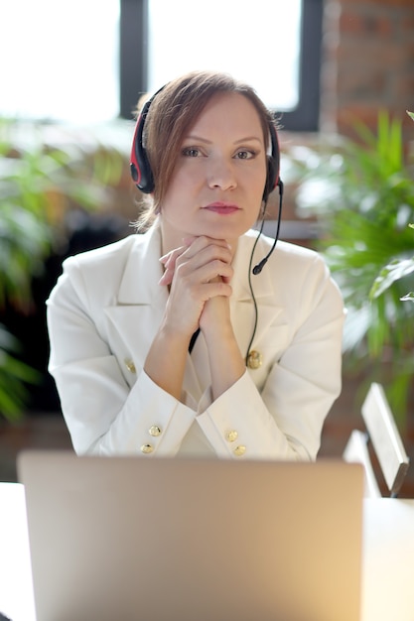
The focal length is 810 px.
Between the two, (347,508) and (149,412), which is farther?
(149,412)

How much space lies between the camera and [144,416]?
4.25 ft

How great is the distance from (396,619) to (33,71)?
2650 millimetres

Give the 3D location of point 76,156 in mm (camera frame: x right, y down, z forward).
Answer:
(-444, -527, 2775)

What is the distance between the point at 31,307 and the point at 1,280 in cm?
29

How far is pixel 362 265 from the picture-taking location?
2.09m

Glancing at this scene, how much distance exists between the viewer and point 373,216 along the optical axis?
220 centimetres

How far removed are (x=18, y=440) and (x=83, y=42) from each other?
155 cm

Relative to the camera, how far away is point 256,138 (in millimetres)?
1348

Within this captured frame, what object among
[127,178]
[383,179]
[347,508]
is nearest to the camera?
[347,508]

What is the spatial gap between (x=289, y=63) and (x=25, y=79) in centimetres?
102

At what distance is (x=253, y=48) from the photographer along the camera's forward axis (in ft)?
10.2

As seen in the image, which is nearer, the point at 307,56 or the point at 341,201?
the point at 341,201

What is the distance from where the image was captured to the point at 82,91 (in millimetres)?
3176

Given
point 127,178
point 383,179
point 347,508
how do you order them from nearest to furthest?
point 347,508 < point 383,179 < point 127,178

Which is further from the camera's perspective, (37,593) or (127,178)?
(127,178)

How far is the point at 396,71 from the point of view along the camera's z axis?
9.53ft

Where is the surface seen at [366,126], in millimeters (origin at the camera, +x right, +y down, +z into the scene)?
(573, -661, 2918)

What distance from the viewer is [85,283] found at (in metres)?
1.48

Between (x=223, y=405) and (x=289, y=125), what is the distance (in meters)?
2.10

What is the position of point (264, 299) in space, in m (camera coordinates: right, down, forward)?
(0.11, -0.02, 1.50)

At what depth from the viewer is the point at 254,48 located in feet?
10.2

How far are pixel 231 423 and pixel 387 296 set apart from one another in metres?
0.87
